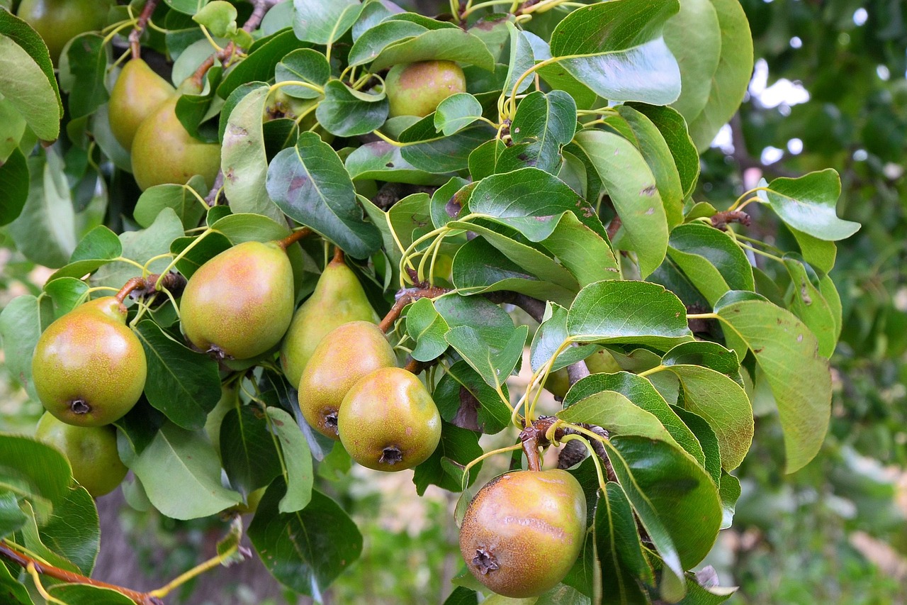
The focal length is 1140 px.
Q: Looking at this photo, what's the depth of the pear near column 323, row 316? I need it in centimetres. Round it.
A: The pear near column 323, row 316 sits about 67 centimetres away.
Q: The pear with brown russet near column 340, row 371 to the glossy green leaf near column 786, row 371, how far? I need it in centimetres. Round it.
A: I'd say 26 centimetres.
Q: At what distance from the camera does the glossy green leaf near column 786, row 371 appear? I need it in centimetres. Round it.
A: Around 66 centimetres.
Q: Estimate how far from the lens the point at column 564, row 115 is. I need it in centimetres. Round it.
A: It's 64 centimetres away.
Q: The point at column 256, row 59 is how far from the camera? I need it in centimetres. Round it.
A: Close to 74 centimetres.
